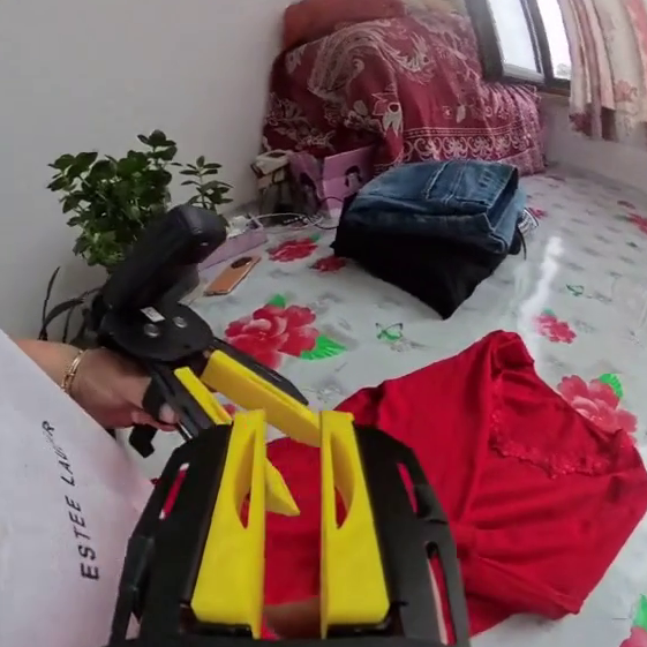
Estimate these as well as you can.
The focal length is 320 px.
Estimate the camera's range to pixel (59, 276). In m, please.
0.974 m
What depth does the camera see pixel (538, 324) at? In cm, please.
54.0 cm
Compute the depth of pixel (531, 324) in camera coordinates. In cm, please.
54.2 cm
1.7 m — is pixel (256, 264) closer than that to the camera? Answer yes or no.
yes
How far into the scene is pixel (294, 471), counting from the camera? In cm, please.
36.7 cm
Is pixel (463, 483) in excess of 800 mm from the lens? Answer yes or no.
no
